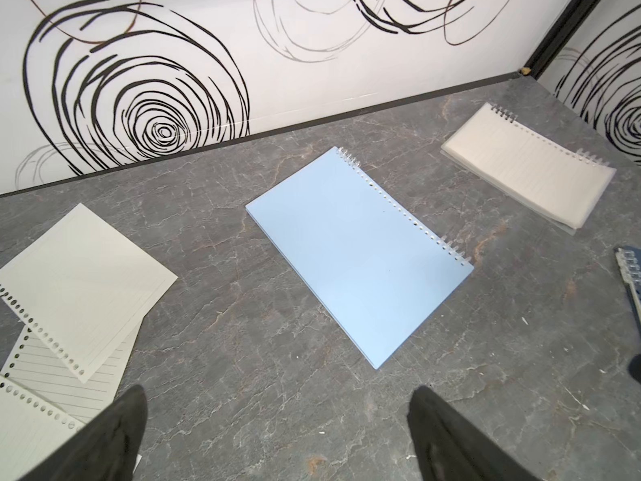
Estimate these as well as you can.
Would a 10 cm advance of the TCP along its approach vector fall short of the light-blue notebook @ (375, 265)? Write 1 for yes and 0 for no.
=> 1
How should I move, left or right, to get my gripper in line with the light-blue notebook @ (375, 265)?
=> right
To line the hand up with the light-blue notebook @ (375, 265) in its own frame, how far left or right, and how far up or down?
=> 12.8 cm to the right / 10.4 cm down
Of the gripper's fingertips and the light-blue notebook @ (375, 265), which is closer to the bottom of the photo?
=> the gripper's fingertips
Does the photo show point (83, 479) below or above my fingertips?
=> below
